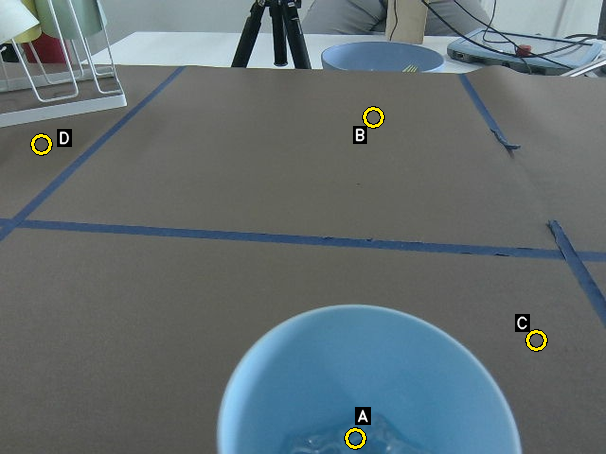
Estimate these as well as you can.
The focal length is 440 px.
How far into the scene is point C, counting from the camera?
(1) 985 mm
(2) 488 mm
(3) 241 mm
3
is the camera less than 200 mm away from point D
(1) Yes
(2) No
2
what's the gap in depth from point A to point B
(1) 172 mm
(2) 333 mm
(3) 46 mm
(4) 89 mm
2
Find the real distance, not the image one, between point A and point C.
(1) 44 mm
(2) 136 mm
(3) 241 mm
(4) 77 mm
2
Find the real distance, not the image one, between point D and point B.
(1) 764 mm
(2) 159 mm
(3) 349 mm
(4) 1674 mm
3
